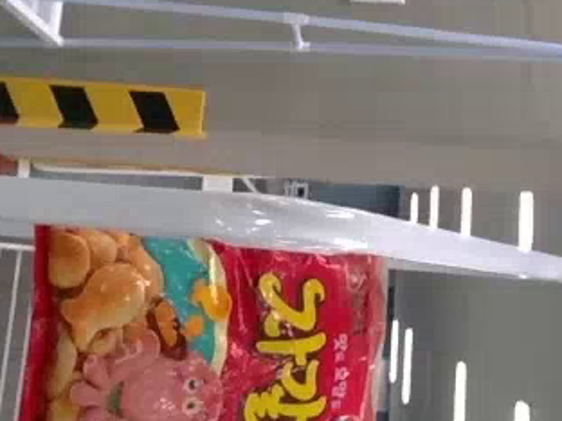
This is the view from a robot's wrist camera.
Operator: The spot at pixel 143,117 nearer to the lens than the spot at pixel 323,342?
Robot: nope
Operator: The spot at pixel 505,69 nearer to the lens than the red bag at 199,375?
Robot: nope
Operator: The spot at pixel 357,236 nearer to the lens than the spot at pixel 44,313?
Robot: yep
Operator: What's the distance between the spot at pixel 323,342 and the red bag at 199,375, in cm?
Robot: ~7.9 centimeters
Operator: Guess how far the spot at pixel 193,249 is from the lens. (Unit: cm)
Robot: ~41.0 centimeters
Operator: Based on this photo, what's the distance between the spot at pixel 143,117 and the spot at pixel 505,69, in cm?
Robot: ~78.8 centimeters
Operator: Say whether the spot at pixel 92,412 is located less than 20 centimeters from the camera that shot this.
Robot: nope
